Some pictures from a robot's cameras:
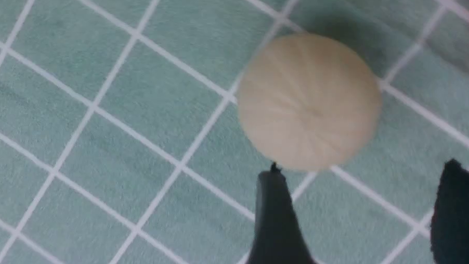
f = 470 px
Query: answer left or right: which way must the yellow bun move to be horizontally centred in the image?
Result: Left
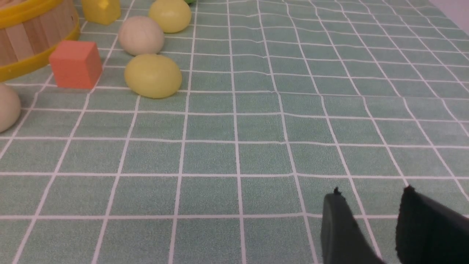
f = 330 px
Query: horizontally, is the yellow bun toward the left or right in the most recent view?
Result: Left
